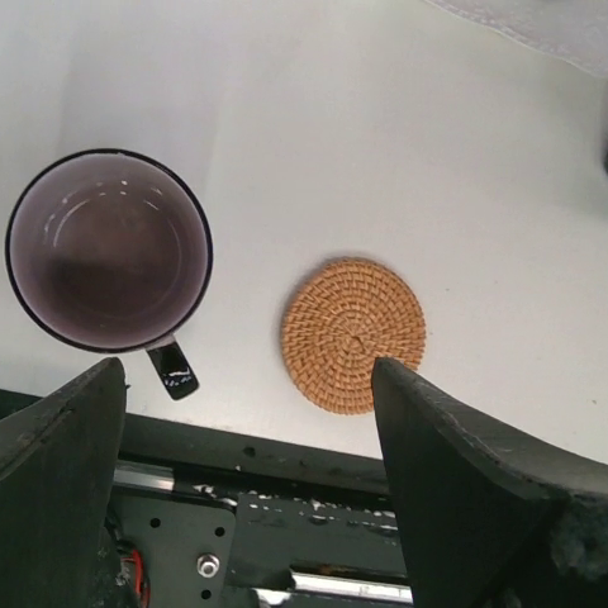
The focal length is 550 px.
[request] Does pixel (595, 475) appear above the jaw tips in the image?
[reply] no
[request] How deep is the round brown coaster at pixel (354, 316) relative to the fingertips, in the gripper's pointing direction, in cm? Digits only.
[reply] 13.8
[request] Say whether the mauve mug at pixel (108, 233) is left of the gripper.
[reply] yes
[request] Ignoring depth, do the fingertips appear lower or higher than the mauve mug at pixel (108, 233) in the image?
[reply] lower
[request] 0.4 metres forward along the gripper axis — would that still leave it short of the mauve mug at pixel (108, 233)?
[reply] no
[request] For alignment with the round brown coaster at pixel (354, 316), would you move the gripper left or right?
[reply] right
